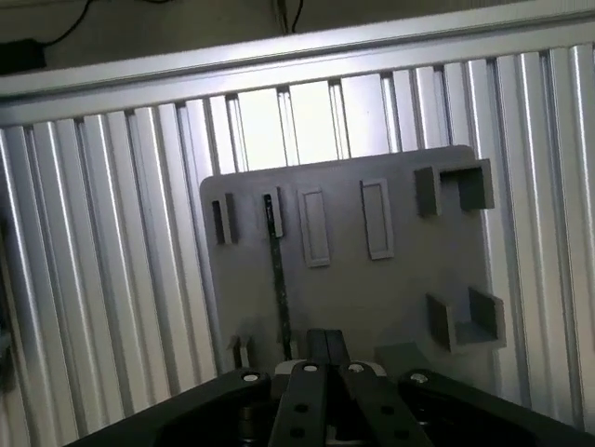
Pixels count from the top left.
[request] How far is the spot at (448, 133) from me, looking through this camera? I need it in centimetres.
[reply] 28.1 centimetres
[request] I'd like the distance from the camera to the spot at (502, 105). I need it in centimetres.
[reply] 27.7 centimetres
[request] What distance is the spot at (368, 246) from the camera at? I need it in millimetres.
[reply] 274 millimetres
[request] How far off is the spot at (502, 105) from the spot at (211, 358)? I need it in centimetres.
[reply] 29.9 centimetres
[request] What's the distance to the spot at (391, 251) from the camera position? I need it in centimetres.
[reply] 26.6 centimetres
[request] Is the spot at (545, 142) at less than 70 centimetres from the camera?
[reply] Yes
